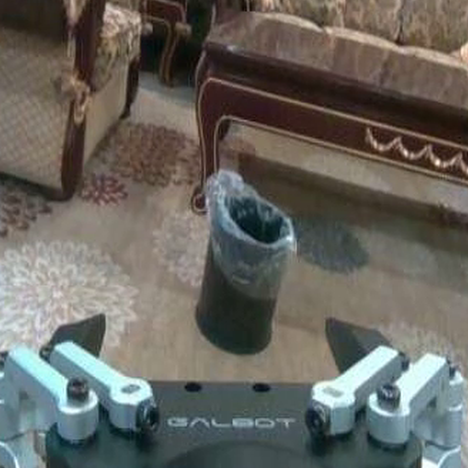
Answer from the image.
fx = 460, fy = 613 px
Would the bin go between two walls 40cm apart?
1: Yes
2: No
1
distance camera the bin
1: 237cm
2: 123cm
2
